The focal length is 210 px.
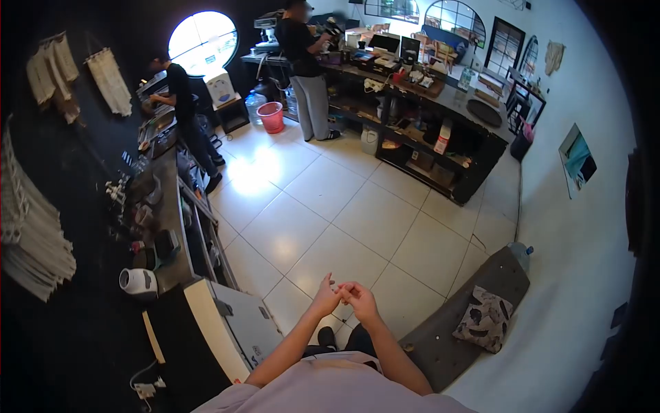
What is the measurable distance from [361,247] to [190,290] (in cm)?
126.0

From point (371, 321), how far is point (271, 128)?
225.6 centimetres

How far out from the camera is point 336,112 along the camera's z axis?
2121 millimetres

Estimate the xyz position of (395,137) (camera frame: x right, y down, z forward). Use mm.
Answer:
(741, -637, 1897)

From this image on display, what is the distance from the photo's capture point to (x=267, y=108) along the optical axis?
2293mm

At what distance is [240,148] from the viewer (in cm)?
235.6

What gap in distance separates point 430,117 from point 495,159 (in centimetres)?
76.6

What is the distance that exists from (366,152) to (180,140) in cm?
203.8

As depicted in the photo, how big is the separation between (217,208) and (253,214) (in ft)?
1.408

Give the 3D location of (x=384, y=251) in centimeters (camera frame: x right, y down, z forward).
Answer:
(50.8, 37.8, 157.0)

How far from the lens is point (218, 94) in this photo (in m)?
2.033

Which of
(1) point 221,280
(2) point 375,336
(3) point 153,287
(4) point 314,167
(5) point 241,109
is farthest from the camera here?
(5) point 241,109

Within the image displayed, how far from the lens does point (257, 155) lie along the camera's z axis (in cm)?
224.2

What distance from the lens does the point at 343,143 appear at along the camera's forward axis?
217.1 cm

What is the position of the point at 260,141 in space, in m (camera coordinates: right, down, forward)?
(-0.702, -0.724, 2.381)

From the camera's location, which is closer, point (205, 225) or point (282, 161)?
point (205, 225)

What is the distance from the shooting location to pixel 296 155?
7.164 feet

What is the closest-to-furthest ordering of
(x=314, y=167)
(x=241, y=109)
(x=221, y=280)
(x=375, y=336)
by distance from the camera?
1. (x=375, y=336)
2. (x=221, y=280)
3. (x=314, y=167)
4. (x=241, y=109)

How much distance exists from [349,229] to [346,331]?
2.628 ft

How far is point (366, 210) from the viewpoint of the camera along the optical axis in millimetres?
1776

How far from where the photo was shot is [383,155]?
1996 millimetres

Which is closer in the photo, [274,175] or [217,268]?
[217,268]

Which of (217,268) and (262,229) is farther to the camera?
(262,229)
